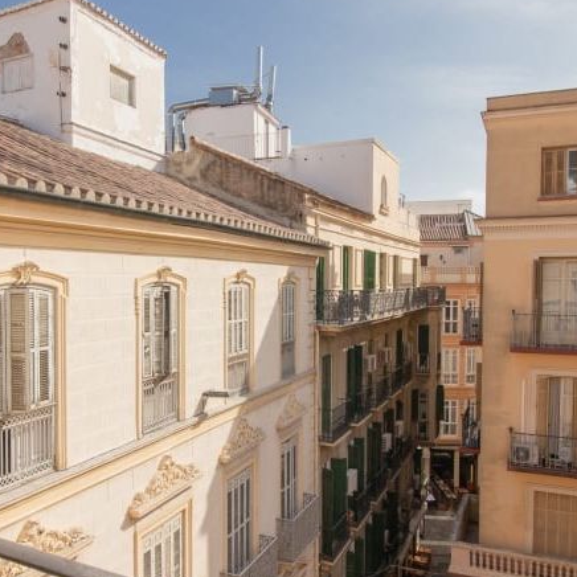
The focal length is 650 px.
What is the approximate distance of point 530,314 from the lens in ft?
46.3

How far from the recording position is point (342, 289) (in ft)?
53.5

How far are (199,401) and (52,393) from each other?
3.29 m

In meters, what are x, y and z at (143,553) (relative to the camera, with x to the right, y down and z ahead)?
(-1.81, 3.32, 7.86)

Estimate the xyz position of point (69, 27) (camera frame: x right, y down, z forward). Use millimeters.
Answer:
(-4146, -4941, 12017)

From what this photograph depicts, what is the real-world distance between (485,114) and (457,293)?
1878 cm

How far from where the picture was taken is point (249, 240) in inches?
423

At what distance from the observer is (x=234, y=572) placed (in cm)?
1033

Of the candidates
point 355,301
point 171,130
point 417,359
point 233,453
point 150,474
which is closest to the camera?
point 150,474

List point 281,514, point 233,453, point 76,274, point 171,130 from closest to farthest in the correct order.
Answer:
point 76,274 → point 233,453 → point 281,514 → point 171,130

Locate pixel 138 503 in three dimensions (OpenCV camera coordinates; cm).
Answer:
(-185, 264, 773)

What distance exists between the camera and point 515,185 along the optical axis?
14237 millimetres

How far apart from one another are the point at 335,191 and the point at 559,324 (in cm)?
747

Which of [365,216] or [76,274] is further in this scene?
[365,216]

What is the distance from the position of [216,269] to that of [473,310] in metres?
10.1

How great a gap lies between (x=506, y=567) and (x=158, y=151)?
12.0m

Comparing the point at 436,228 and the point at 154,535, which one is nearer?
the point at 154,535

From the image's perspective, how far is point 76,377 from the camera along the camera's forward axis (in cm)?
671

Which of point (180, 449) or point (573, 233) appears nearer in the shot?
point (180, 449)

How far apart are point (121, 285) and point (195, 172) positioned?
8189 millimetres

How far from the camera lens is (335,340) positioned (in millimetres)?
15721

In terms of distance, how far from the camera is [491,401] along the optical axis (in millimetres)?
14440

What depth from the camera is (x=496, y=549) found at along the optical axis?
14387 millimetres
